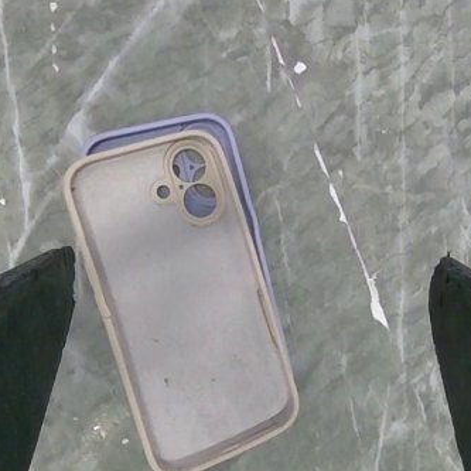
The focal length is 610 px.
Operator: How broad is the beige case at (x=170, y=262)? In cm, please. Roughly is fine.
Robot: Around 8 cm across.
Operator: The beige case at (x=170, y=262) is how far from the lilac case at (x=208, y=123)? In cm, please. Roughly is fine.
Robot: Looks like 7 cm.
Operator: how long the beige case at (x=170, y=262) is? In cm, please. Roughly is fine.
Robot: around 16 cm
Operator: If I'm looking through this camera, how far away is the lilac case at (x=208, y=123)? In cm, please. Roughly is fine.
Robot: The lilac case at (x=208, y=123) sits about 31 cm away.
Operator: Along the viewing direction, how far away is the beige case at (x=170, y=262)? In cm, please. Roughly is fine.
Robot: About 29 cm from the camera.
